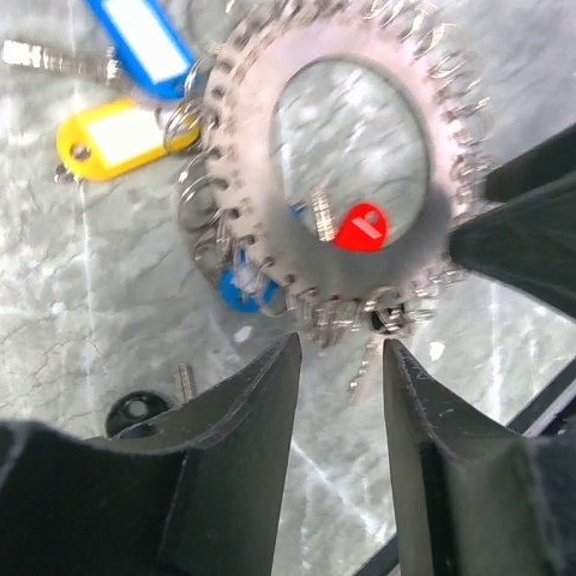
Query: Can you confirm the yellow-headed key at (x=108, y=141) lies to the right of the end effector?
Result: No
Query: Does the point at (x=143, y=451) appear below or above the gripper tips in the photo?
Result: Below
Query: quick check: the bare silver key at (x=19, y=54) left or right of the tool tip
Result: Left
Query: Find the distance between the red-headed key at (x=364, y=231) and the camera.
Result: 21.7 cm
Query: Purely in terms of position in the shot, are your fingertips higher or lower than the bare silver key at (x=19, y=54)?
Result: Lower
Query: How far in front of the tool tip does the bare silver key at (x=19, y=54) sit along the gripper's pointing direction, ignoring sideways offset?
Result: 6.8 cm
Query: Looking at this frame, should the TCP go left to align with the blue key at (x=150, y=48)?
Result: Yes
